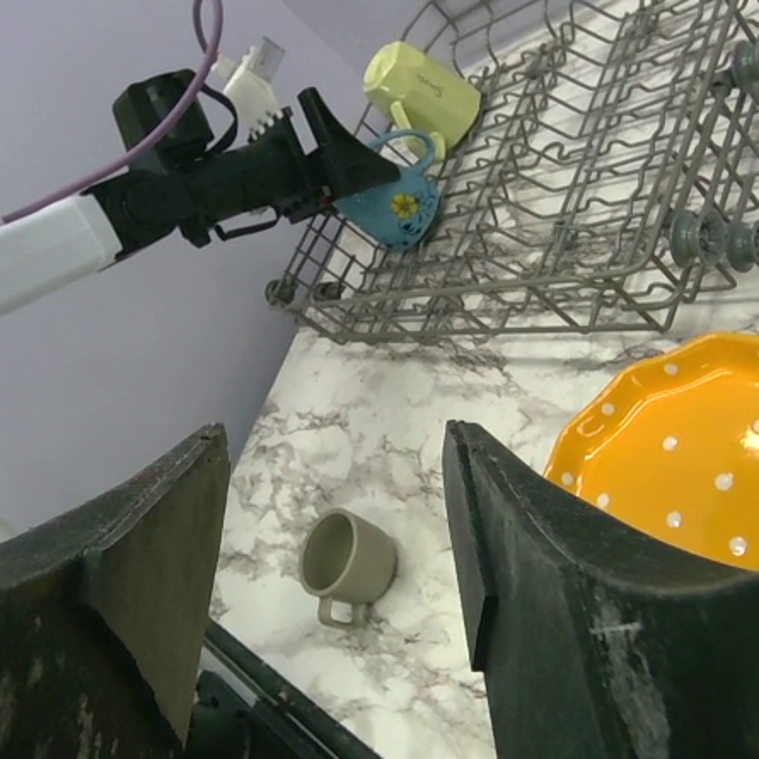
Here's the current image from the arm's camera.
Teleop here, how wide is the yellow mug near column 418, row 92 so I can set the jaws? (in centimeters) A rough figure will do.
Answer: 8 cm
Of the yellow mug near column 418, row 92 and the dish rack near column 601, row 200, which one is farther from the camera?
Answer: the yellow mug
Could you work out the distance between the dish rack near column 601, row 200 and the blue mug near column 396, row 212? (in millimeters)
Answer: 217 mm
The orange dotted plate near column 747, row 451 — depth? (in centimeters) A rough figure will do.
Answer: 31 cm
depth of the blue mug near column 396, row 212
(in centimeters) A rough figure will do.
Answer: 67 cm
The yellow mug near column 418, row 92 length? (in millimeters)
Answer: 128 mm
